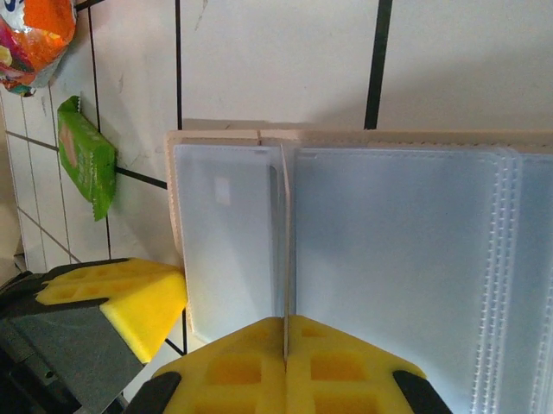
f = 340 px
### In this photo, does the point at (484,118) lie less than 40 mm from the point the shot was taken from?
no

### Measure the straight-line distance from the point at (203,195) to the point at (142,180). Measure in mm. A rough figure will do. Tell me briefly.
Looks like 74 mm.

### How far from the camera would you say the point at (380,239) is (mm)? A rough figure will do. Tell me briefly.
Its depth is about 93 mm.

